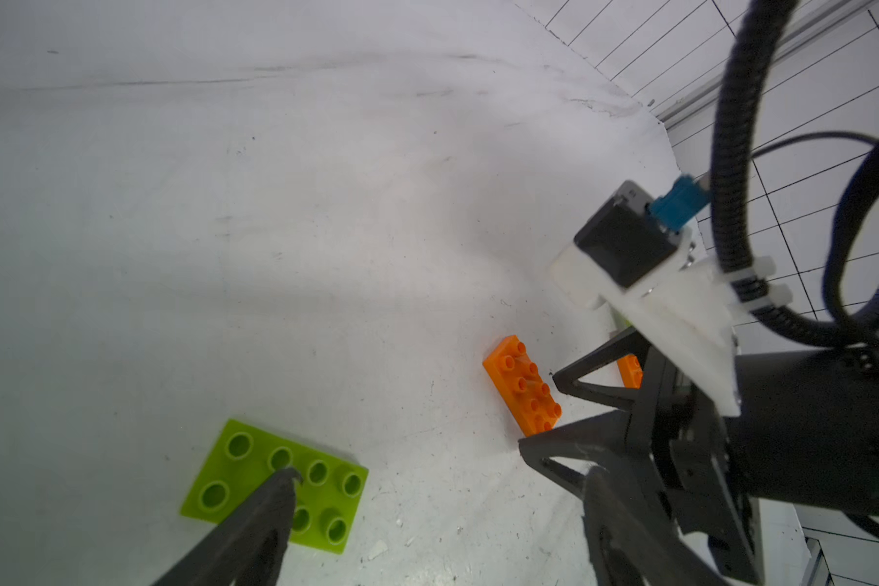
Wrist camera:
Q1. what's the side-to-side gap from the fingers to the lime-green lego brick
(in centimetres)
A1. 7.0 cm left

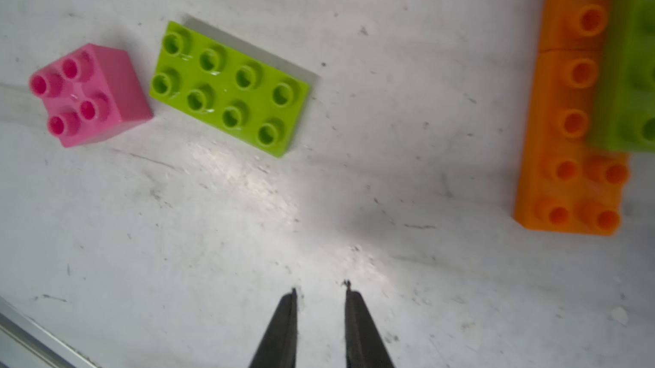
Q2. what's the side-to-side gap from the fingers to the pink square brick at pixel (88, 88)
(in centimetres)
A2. 9.7 cm left

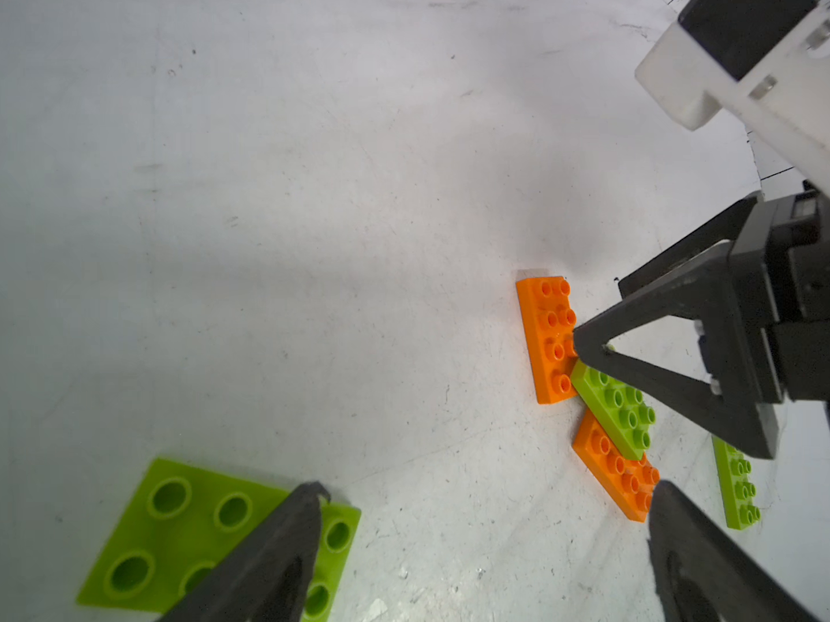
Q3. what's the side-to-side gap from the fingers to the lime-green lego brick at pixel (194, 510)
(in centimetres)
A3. 7.3 cm left

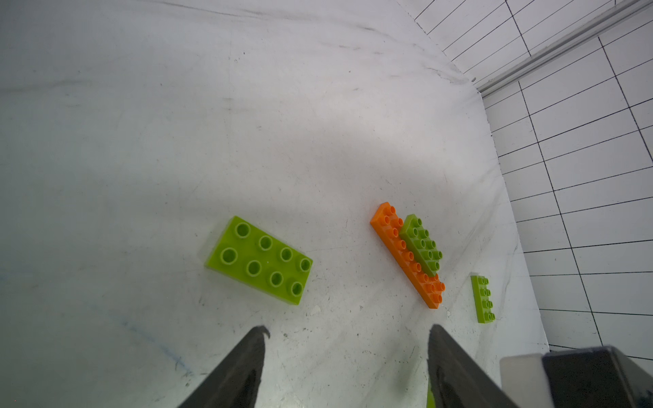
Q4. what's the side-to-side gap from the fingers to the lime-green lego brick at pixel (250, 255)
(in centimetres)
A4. 5.3 cm left

